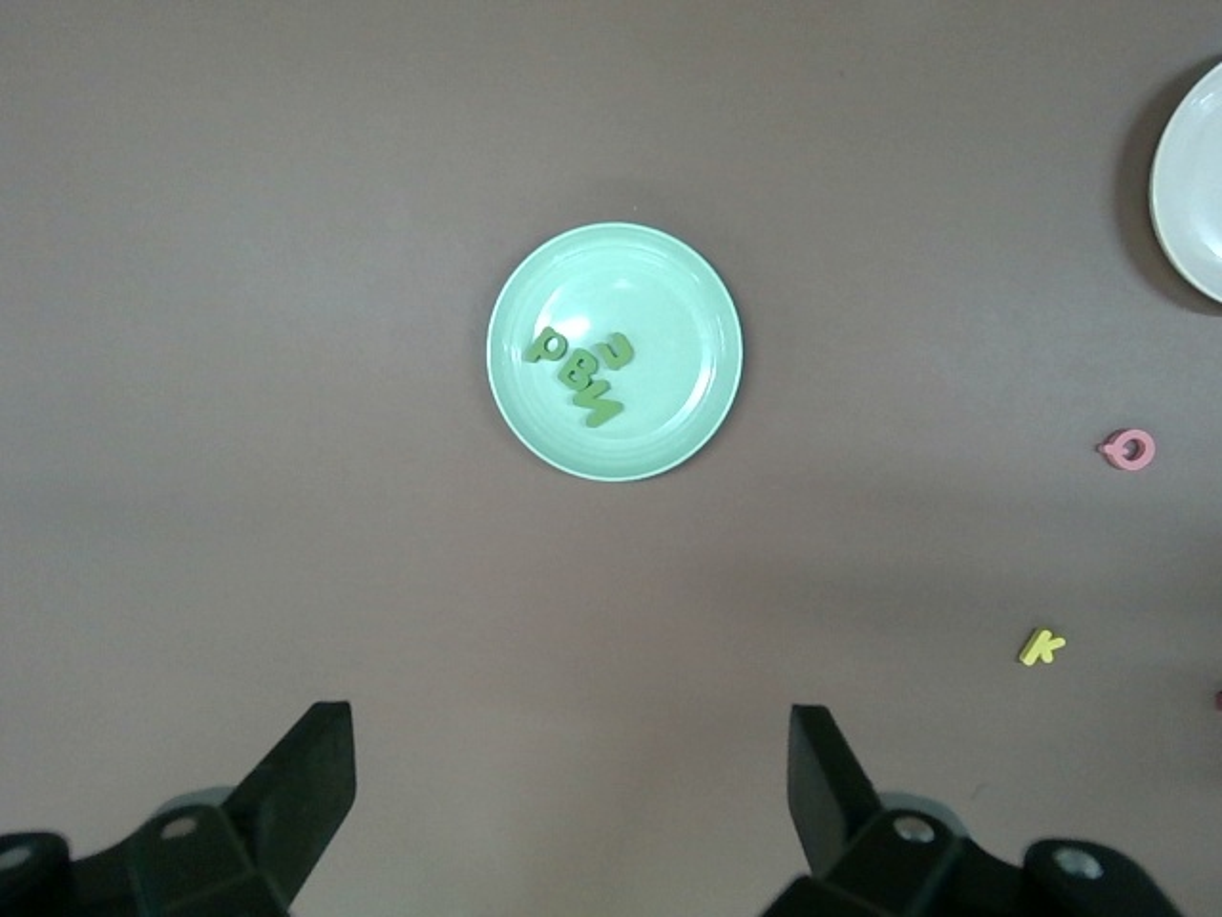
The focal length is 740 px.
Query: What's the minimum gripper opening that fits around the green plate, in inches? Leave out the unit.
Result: 8
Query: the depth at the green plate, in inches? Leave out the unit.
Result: 23
